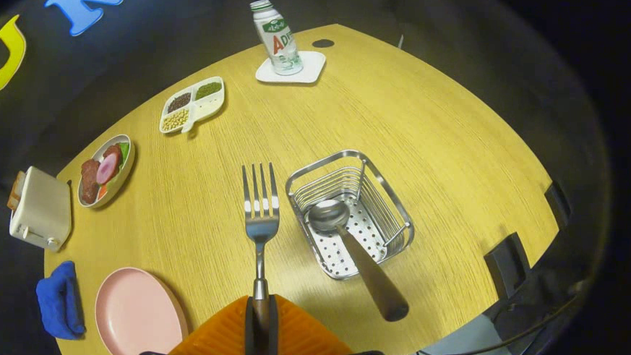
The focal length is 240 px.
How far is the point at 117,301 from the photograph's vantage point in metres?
0.228

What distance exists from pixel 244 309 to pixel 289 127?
321 millimetres

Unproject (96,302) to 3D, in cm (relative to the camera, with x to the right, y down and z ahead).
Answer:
(-34.4, 22.6, 20.3)

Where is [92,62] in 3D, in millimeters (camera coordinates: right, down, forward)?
(-570, -416, 354)

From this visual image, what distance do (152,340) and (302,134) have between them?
43.0cm

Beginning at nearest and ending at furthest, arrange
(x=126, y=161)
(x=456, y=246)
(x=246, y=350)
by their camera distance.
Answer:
(x=246, y=350) → (x=456, y=246) → (x=126, y=161)

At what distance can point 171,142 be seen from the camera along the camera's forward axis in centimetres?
42.3

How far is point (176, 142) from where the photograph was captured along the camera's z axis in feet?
1.378

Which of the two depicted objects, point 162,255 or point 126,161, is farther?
point 126,161

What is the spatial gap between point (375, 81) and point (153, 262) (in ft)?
1.743

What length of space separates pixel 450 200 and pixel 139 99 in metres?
0.808

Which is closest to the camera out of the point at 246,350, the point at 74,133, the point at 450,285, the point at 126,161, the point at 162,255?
the point at 246,350

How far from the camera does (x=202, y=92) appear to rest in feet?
1.570

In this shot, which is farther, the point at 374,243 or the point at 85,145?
the point at 85,145

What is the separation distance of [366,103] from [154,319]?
1.672 feet

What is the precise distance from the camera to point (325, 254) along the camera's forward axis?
9.45 inches

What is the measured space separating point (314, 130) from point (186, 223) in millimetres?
254

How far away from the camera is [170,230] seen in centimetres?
30.4

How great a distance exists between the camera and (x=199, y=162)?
37.2 centimetres

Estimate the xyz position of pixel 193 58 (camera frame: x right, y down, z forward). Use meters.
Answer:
(-0.321, -0.413, 0.542)

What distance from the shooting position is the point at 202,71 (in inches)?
22.79

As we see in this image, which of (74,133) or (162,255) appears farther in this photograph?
(74,133)

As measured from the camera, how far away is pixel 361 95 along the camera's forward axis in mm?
396
